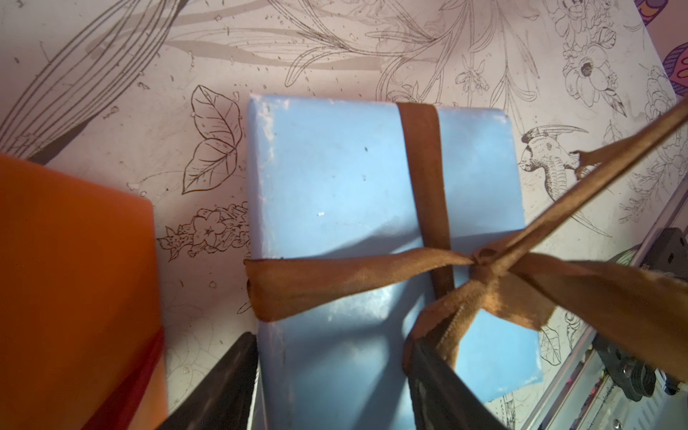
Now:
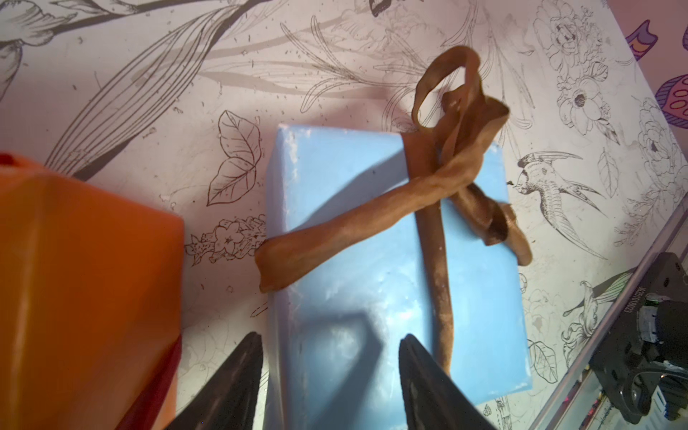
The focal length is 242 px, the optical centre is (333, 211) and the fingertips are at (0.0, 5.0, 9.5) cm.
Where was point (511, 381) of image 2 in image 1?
[520, 376]
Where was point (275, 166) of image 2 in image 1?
[250, 147]
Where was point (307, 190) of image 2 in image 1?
[287, 172]
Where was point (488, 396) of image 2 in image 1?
[496, 393]
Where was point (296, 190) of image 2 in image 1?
[274, 173]
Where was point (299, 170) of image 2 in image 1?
[276, 149]
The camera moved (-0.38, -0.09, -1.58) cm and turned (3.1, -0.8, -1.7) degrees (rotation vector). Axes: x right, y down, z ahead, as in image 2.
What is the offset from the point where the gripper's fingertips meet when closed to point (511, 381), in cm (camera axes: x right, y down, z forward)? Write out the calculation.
Same point in image 1: (520, 376)
Lens distortion: small
Corrected for the turn = (520, 376) rotated by (-3.1, 0.8, 1.7) degrees = (528, 404)
Disparity in y = 404 - 381 = 23 px
Pixels from centre = 404 - 211 = 193 px
Depth = (focal length × move down - pixels from centre × move ahead) / disparity = (242 × (-0.09) - 193 × (-1.58)) / 23 = (-21.78 - (-304.94)) / 23 = 283.16 / 23 = 12.3 cm
Right of the camera ≈ 9.1 cm
Down from the camera ≈ 8.2 cm
From the fingertips = (right, down, depth) - fingertips = (9.1, 8.2, 12.3) - (0.0, 5.0, 9.5) = (9.1, 3.2, 2.8) cm
Between the fingers? no
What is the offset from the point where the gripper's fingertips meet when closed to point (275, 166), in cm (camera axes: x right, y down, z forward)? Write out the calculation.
Same point in image 1: (250, 147)
Lens distortion: small
Corrected for the turn = (250, 147) rotated by (-3.1, 0.8, 1.7) degrees = (257, 159)
Disparity in x = 257 - 275 = -18 px
Pixels from centre = 257 - 333 = -76 px
Depth = (focal length × move right - pixels from centre × move ahead) / disparity = (242 × (-0.38) - (-76) × (-1.58)) / (-18) = (-91.96 - 120.08) / (-18) = -212.04 / (-18) = 11.8 cm
Right of the camera ≈ -2.8 cm
Down from the camera ≈ -2.0 cm
From the fingertips = (right, down, depth) - fingertips = (-2.8, -2.0, 11.8) - (0.0, 5.0, 9.5) = (-2.8, -7.0, 2.3) cm
Between the fingers? no
